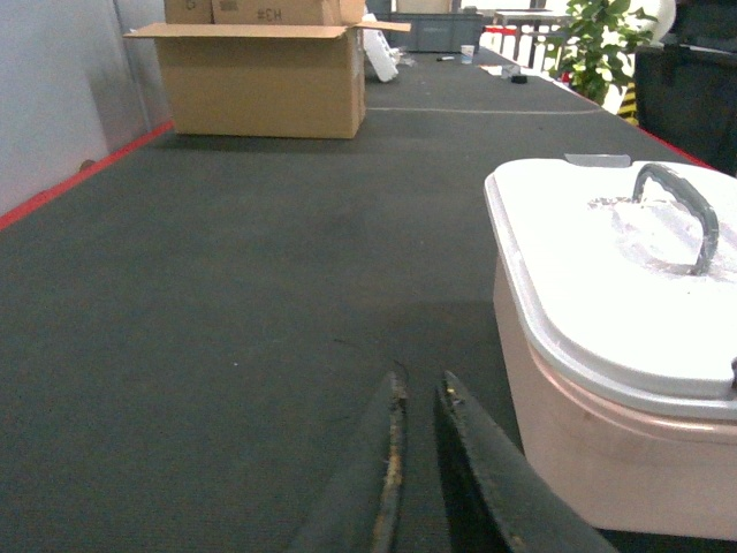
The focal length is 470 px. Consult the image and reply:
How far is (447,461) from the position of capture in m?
0.085

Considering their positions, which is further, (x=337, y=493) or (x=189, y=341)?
(x=189, y=341)

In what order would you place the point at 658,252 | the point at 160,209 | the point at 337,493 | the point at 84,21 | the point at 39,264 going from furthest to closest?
the point at 84,21
the point at 160,209
the point at 39,264
the point at 658,252
the point at 337,493

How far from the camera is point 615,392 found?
0.222m

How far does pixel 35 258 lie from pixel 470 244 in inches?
24.07

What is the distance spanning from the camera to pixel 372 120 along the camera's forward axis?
1300 mm

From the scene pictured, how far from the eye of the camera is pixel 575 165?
46.5 centimetres

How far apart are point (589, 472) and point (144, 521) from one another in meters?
0.300

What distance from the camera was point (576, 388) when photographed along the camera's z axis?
233 millimetres

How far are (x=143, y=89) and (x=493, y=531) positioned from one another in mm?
1348

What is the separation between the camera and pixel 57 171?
885mm

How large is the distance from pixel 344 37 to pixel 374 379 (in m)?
0.835

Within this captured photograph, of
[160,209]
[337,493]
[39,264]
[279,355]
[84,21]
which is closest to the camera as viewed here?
[337,493]

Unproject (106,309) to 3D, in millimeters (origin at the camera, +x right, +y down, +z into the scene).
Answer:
(-314, 23, 542)

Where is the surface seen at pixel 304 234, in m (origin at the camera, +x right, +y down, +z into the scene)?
(-0.108, -0.083, 0.703)

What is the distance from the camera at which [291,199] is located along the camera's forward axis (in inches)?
32.17

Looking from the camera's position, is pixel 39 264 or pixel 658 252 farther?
pixel 39 264

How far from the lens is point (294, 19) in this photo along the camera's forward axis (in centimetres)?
100.7

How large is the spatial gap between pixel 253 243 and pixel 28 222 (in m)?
0.383

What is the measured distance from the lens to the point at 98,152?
994 millimetres

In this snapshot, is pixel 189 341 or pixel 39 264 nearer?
pixel 189 341

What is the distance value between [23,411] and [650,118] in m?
1.978

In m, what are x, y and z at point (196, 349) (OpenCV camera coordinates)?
(-0.185, 0.062, 0.480)
